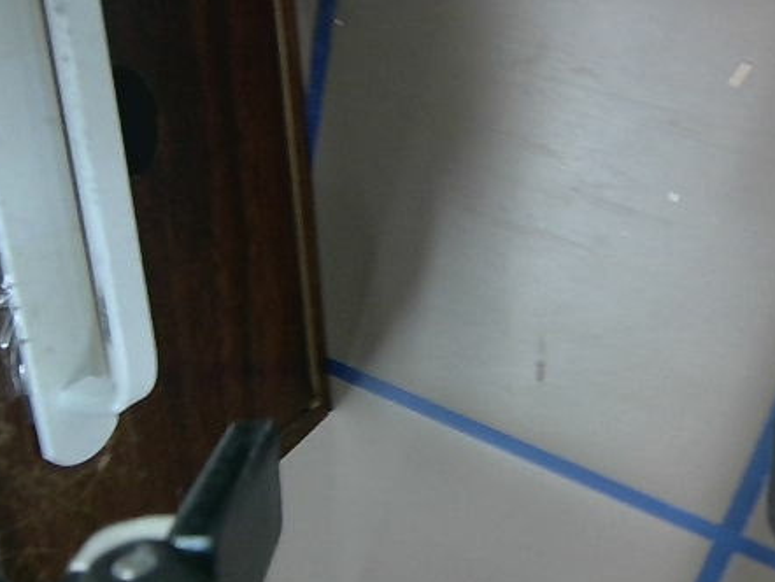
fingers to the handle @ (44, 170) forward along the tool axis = 0.09 m.
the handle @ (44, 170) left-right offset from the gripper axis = Left by 0.14 m.
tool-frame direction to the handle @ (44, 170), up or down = Up.
